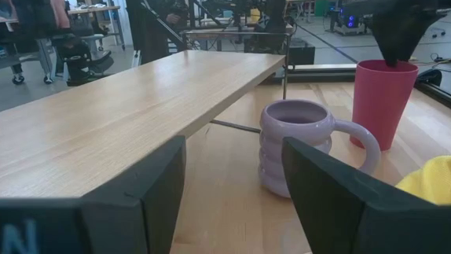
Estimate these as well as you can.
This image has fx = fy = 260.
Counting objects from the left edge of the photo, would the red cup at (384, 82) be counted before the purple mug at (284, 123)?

no

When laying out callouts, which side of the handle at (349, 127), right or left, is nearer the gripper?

left

